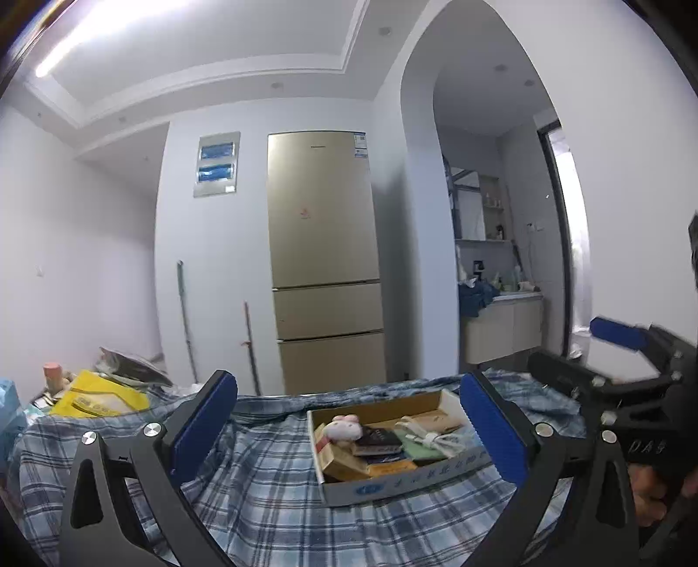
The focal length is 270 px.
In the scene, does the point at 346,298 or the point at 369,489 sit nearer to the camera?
the point at 369,489

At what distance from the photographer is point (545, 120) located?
1.369 metres

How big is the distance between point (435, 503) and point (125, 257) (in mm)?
3514

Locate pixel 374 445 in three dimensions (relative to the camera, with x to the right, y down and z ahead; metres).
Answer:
(0.032, 0.183, 0.288)

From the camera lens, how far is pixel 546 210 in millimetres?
1629

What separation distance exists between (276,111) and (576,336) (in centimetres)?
312.5

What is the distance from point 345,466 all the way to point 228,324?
161.4 cm

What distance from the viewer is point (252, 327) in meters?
1.673

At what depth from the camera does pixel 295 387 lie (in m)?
1.258

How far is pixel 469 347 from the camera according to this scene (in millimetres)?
1516

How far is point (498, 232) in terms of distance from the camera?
199.4cm

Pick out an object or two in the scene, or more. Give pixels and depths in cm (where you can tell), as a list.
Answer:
- small pink-and-white plush toy (344, 428): 28.5 cm
- sink counter (506, 322): 153.9 cm
- gold fridge (323, 261): 126.5 cm
- blue plaid cloth (261, 493): 24.3 cm
- coiled white cable (436, 438)
- shallow cardboard box (392, 488): 23.0 cm

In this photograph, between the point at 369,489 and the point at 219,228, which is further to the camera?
the point at 219,228

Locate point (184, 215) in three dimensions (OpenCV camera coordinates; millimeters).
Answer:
(-1153, -554, 1572)

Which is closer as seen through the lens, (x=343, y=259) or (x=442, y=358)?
(x=343, y=259)

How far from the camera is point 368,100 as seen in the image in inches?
70.55

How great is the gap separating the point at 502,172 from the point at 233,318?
2.571 metres

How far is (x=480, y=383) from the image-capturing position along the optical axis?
0.316 feet
